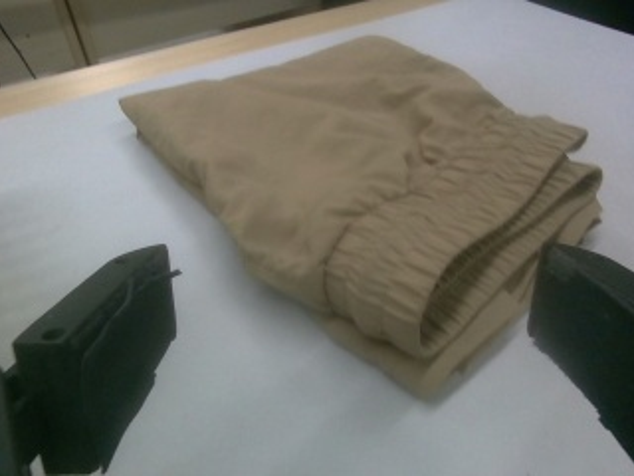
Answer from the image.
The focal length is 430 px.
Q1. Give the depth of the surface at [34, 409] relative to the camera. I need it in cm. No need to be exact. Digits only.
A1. 6

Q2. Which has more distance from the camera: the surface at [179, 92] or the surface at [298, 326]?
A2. surface at [179, 92]

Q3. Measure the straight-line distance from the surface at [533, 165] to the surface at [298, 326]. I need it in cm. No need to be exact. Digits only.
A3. 15

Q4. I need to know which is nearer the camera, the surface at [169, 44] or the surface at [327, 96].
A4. surface at [327, 96]

